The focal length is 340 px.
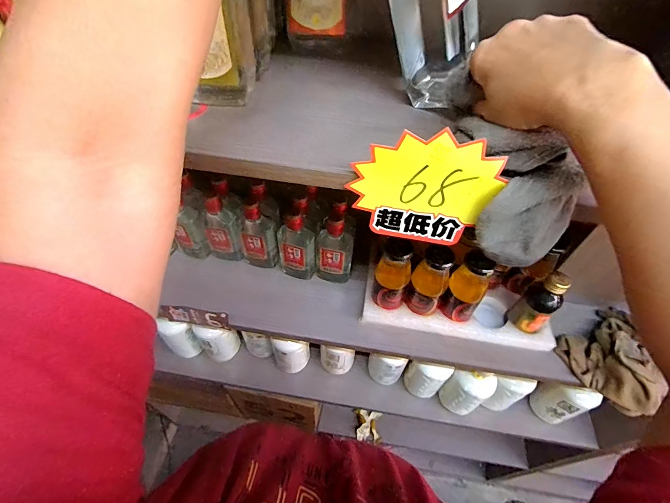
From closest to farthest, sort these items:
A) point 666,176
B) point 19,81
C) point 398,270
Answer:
point 19,81
point 666,176
point 398,270

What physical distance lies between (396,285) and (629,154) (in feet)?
1.098

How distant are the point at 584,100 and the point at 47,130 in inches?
10.75

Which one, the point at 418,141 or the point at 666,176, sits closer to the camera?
the point at 666,176

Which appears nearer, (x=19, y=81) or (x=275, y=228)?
(x=19, y=81)

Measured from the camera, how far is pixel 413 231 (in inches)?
12.07

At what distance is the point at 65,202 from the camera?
0.142 meters

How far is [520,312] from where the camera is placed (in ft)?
1.687

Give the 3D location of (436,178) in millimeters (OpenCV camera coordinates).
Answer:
(78, -56, 261)

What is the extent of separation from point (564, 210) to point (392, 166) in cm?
13.1

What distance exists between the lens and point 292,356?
0.721 meters

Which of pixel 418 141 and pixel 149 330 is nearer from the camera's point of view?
pixel 149 330

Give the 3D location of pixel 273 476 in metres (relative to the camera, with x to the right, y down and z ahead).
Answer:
(-0.049, 0.178, 0.267)

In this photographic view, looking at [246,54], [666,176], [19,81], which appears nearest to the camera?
[19,81]

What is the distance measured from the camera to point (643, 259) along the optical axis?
0.649 ft

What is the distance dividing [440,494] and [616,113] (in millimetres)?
1490

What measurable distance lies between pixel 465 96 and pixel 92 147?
282 millimetres

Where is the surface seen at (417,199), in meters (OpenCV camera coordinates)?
(0.068, -0.043, 0.281)

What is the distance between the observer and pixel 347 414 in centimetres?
104.1

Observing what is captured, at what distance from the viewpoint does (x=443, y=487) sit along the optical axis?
1.287 metres

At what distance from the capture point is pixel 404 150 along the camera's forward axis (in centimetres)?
24.6

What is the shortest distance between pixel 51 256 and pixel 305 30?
0.377m

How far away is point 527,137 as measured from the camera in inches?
10.15
